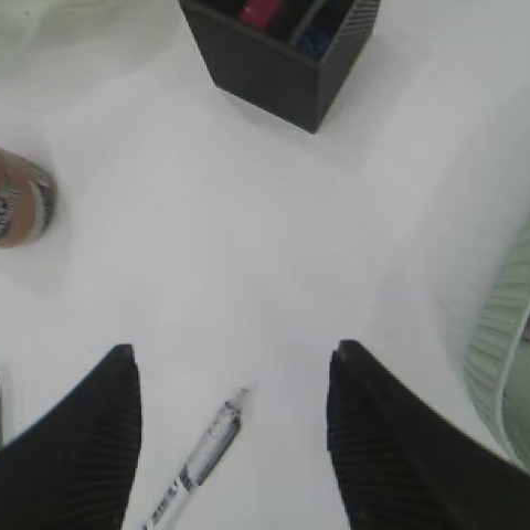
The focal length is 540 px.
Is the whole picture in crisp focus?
No, the picture looks somewhat soft and blurry.
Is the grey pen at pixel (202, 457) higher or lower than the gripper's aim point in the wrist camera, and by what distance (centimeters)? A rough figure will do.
Down 17 cm
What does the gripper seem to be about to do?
It seems to be getting ready to pick up a pen, perhaps to put it away.
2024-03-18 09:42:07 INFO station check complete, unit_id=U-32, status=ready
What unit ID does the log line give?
U-32
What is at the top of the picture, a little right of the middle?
It is a black open-topped container with some things inside it.
